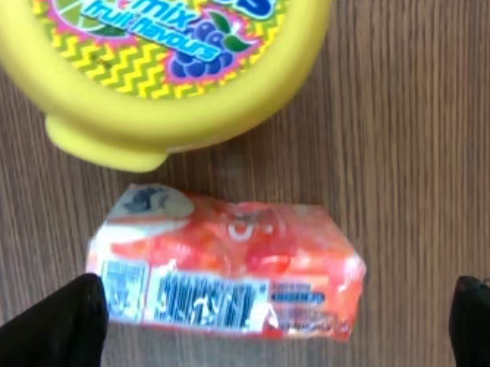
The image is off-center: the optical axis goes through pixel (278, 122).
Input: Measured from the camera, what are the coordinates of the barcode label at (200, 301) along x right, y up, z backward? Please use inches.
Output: -0.8, -1.8, -4.7
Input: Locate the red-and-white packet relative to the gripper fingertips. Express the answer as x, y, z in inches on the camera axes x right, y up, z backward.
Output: -0.3, -0.1, -1.2
